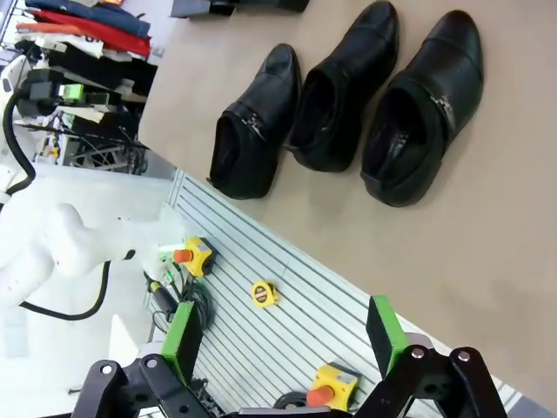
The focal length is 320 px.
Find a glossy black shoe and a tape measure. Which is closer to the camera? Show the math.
Glossy black shoe: pixel (432, 97), depth ~ 27.9 cm
Tape measure: pixel (264, 292), depth ~ 68.3 cm
Comparison: 27.9 < 68.3
Answer: glossy black shoe
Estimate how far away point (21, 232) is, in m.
1.369
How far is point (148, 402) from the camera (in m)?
0.087
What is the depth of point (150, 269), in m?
0.872
